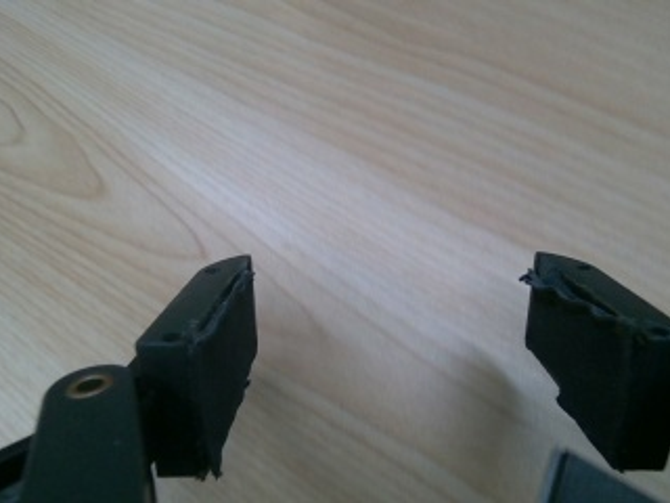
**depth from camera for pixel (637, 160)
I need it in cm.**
15.5cm

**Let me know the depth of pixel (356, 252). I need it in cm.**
13.2cm

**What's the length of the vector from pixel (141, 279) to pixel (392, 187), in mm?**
79mm

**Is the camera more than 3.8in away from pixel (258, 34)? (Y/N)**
Y

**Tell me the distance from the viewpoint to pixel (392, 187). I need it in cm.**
14.5cm

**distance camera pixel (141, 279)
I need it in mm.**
126mm

